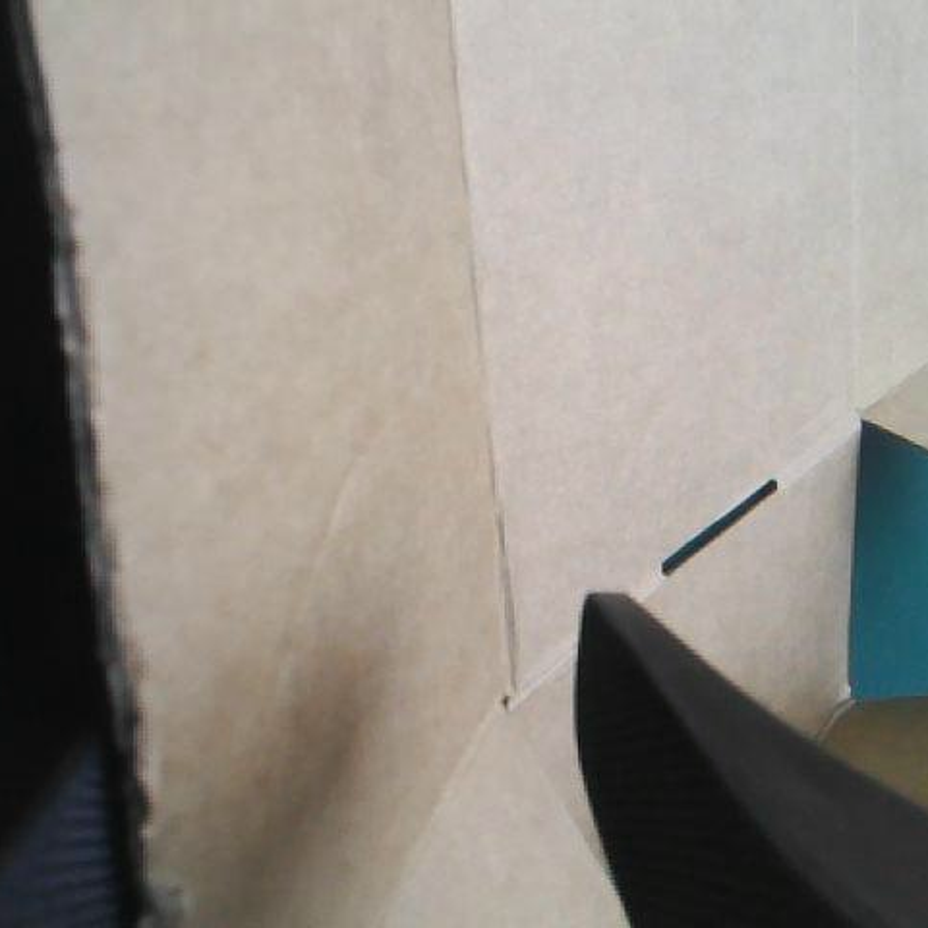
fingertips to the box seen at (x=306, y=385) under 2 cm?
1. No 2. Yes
1. No
